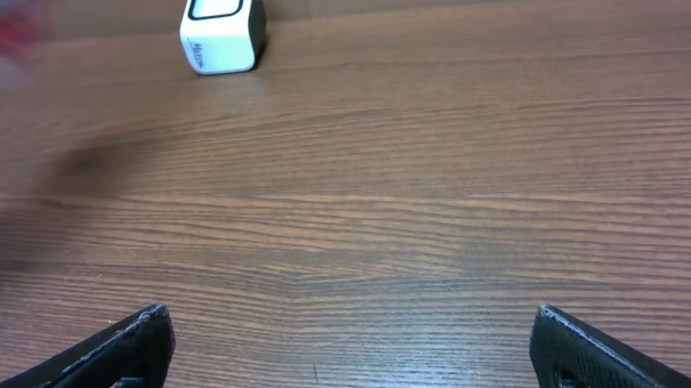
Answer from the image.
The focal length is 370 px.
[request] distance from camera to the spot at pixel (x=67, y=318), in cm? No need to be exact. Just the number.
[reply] 26
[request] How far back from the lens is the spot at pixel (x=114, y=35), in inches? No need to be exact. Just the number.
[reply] 25
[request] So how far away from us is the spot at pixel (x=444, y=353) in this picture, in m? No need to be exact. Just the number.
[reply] 0.21
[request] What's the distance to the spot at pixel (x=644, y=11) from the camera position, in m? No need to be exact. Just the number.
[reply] 0.44
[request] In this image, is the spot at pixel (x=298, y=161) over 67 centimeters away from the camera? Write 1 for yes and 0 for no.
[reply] 0
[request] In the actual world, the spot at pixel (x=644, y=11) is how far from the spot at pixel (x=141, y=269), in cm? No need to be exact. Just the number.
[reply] 61
